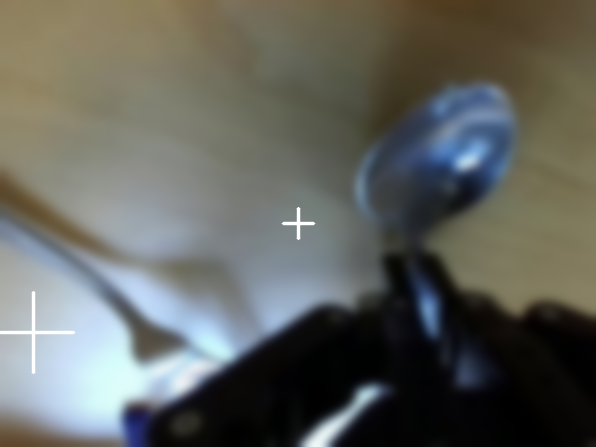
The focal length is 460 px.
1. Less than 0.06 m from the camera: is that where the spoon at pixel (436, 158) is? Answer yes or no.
No
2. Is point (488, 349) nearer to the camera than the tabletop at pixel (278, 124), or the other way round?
Looks like point (488, 349).
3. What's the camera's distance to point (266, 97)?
About 0.120 m.
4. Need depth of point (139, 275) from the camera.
Roughly 0.177 m from the viewpoint.
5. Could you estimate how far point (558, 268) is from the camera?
That's 0.180 m.
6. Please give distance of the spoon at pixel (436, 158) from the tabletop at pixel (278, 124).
Close to 0.046 m.
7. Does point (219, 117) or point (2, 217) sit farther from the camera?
Point (2, 217) is the farther one.
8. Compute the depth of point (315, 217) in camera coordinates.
It's roughly 0.154 m from the lens.
